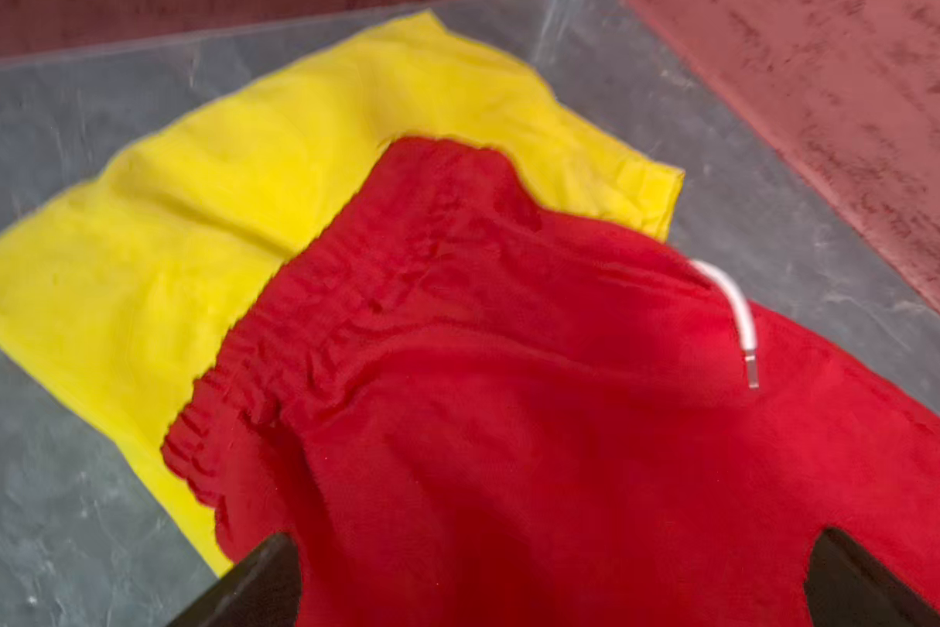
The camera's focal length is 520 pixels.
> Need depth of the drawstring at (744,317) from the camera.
About 255 millimeters
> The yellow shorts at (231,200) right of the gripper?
No
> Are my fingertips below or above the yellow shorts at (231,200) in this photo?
Below
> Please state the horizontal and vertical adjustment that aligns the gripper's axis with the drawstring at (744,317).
101 millimeters right, then 48 millimeters down
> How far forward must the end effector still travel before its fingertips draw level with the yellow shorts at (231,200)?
About 195 millimeters
